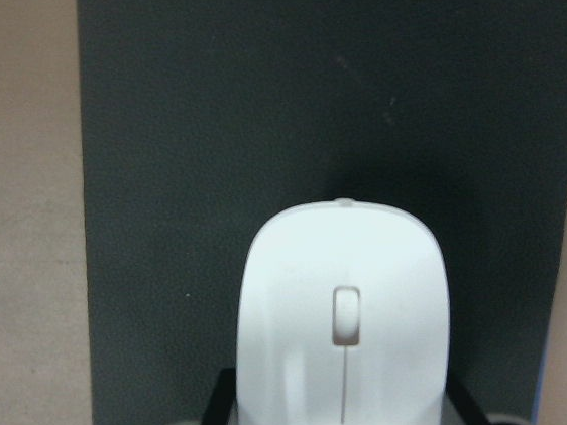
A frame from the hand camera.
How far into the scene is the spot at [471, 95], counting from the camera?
It's about 15.0 centimetres away.
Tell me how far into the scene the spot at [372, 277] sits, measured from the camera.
12.5 centimetres or so.
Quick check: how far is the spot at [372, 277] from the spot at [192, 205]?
The distance is about 6.9 centimetres.
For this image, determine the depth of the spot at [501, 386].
17.1 centimetres from the camera.
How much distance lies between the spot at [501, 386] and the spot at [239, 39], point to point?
roughly 15.5 centimetres
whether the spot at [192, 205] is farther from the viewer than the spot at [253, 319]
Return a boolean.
true
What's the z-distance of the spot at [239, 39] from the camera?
Roughly 15.0 centimetres from the viewpoint.
